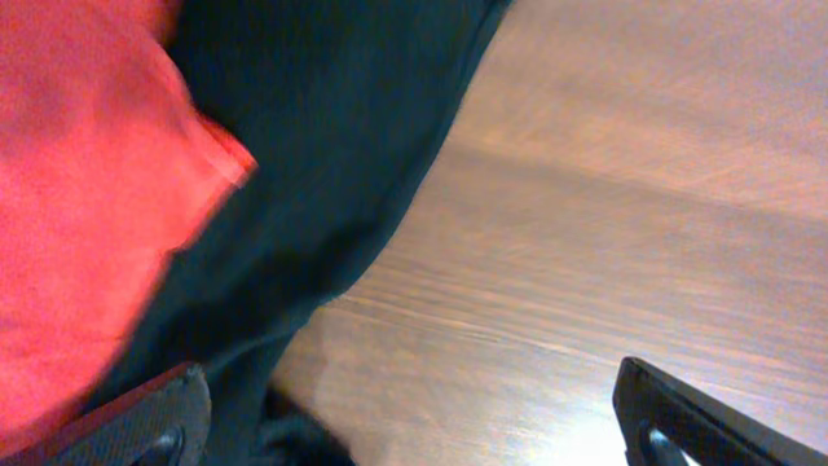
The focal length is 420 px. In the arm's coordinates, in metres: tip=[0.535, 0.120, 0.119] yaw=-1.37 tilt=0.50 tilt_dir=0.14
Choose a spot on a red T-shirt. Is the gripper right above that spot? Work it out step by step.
Red T-shirt: at (122, 168)
Spot straight below the gripper: (405, 306)
Error right in the picture ~ -0.131 m
Error up in the picture ~ 0.067 m
Picture right, in the arm's axes = (cos(yaw), sin(yaw)) = (cos(-1.37), sin(-1.37)) = (0.199, -0.980)
Picture up, in the arm's axes = (-sin(yaw), cos(yaw)) = (0.980, 0.199)
Move = error right * picture right + error up * picture up = -0.131 * (0.199, -0.980) + 0.067 * (0.980, 0.199) = (0.040, 0.142) m
Target = tip + move = (0.535, 0.120) + (0.040, 0.142) = (0.575, 0.262) m
Distance to move = sqrt(0.040**2 + 0.142**2) = 0.148 m
Lined up (within 0.02 m)? 0.148 >= 0.02, so no
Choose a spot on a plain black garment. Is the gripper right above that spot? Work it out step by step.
Plain black garment: at (331, 78)
Spot straight below the gripper: (405, 306)
Error right in the picture ~ -0.038 m
Error up in the picture ~ 0.118 m
Picture right, in the arm's axes = (cos(yaw), sin(yaw)) = (cos(-1.37), sin(-1.37)) = (0.199, -0.980)
Picture up, in the arm's axes = (-sin(yaw), cos(yaw)) = (0.980, 0.199)
Move = error right * picture right + error up * picture up = -0.038 * (0.199, -0.980) + 0.118 * (0.980, 0.199) = (0.108, 0.061) m
Target = tip + move = (0.535, 0.120) + (0.108, 0.061) = (0.643, 0.181) m
Distance to move = sqrt(0.108**2 + 0.061**2) = 0.124 m
Lined up (within 0.02 m)? 0.124 >= 0.02, so no
